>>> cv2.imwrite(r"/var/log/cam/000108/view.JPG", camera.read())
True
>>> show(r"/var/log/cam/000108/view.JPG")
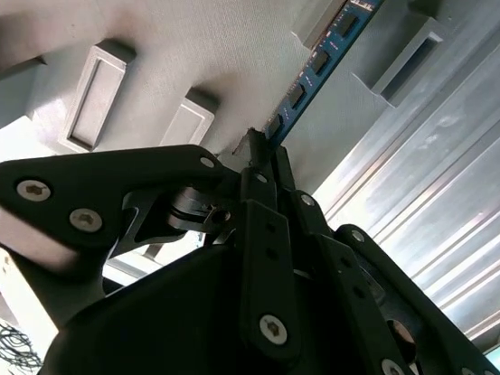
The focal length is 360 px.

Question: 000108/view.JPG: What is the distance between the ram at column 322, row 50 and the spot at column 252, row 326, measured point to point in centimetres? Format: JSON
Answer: {"result_cm": 11.1}

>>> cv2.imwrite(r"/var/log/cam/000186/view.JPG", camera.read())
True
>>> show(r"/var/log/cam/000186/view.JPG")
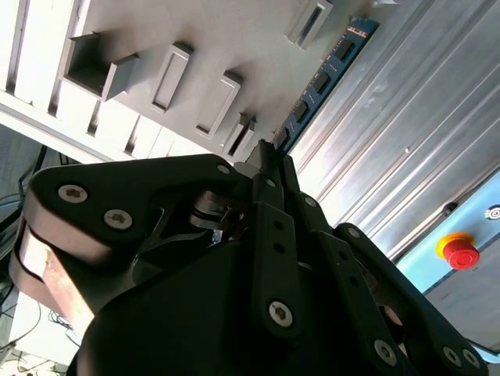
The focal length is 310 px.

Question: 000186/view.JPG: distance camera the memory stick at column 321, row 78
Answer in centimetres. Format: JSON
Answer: {"result_cm": 15.3}

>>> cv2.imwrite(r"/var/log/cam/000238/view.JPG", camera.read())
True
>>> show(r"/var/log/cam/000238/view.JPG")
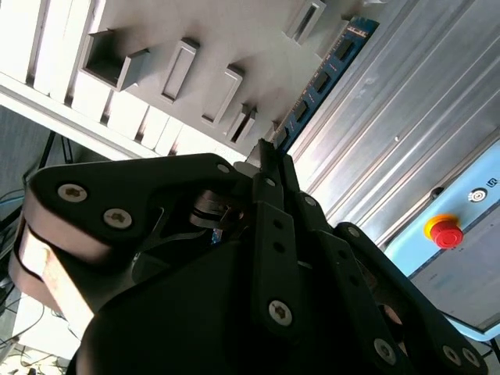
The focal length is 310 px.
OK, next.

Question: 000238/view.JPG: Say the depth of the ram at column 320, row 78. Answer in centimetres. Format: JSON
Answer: {"result_cm": 15.2}

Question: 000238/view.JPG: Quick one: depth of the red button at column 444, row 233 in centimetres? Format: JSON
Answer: {"result_cm": 32.1}

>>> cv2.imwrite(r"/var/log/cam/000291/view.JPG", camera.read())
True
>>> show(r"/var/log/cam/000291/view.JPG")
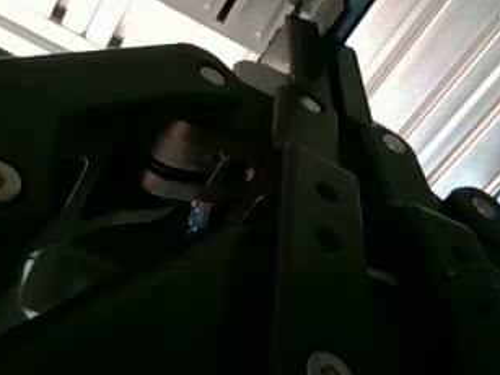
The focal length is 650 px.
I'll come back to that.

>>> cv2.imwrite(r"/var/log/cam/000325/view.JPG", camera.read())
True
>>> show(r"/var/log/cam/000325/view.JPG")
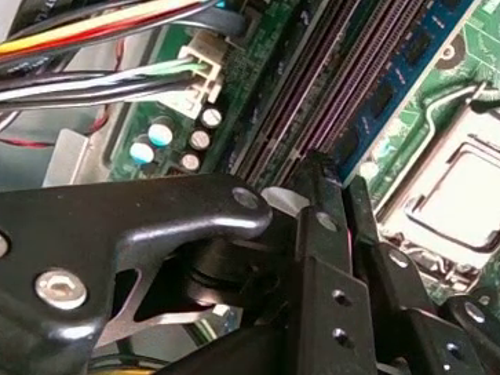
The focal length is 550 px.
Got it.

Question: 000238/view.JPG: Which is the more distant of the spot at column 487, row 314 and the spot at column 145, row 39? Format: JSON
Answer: {"result": "spot at column 487, row 314"}

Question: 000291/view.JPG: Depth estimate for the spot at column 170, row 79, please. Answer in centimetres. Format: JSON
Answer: {"result_cm": 11.0}

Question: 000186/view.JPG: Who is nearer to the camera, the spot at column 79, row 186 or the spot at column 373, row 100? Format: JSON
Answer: {"result": "spot at column 79, row 186"}

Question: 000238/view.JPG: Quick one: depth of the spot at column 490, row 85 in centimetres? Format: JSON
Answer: {"result_cm": 29.3}

